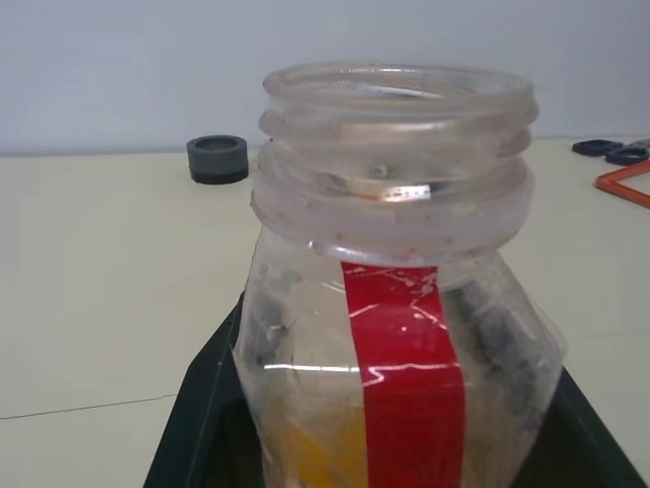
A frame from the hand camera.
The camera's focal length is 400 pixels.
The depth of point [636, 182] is 44.2 centimeters.
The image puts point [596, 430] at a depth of 6.3 centimeters.
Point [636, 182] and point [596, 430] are 49.8 centimeters apart.
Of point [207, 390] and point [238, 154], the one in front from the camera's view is point [207, 390].
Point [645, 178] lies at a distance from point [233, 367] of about 55.2 centimeters.
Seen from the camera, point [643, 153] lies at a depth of 50.9 centimeters.
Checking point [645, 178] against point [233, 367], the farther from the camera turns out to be point [645, 178].
